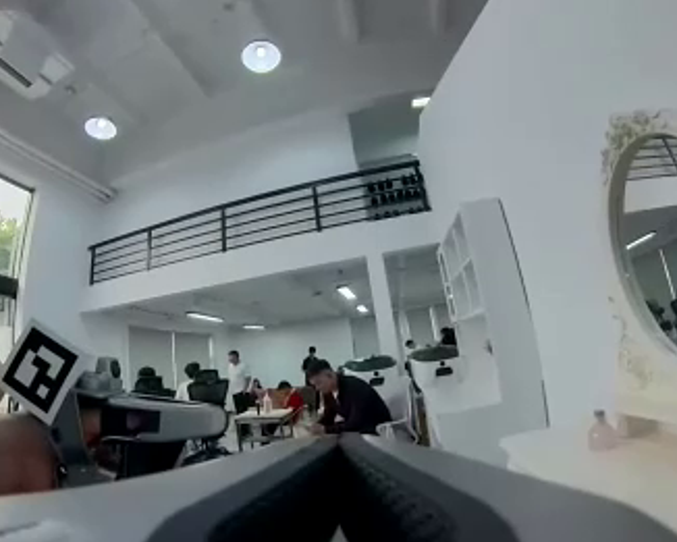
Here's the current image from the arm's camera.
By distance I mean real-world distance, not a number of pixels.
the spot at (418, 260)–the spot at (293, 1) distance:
4.10 meters
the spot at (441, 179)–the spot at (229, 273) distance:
3.06 meters
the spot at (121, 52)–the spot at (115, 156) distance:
2.30 meters
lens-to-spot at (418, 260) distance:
4.34 meters
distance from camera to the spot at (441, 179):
3.03 meters
